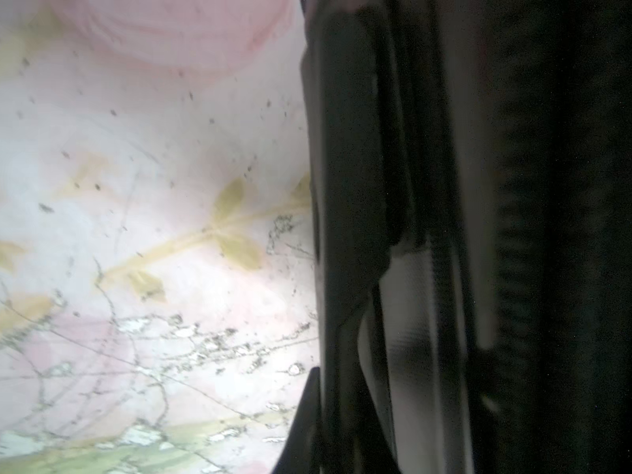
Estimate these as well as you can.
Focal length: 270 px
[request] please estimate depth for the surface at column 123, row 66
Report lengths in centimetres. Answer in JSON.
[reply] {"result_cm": 13.0}
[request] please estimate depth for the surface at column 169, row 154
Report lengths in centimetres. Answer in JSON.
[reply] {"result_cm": 13.9}
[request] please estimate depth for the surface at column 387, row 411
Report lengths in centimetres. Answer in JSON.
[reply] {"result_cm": 12.7}
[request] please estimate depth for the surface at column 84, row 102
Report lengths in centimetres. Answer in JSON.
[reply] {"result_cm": 12.9}
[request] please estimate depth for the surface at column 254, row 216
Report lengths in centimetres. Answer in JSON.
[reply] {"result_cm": 15.3}
